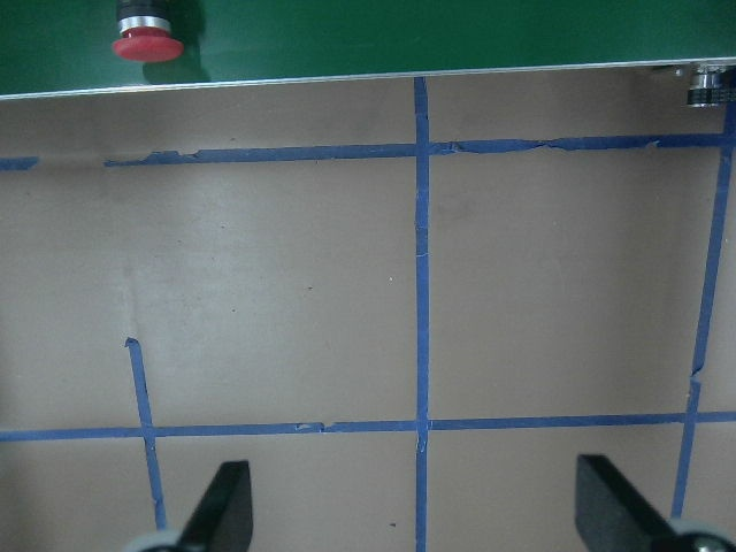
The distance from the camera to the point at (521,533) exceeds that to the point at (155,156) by 8.7 cm.
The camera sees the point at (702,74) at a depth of 36.2 cm.
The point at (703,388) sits 46.5 cm from the camera.
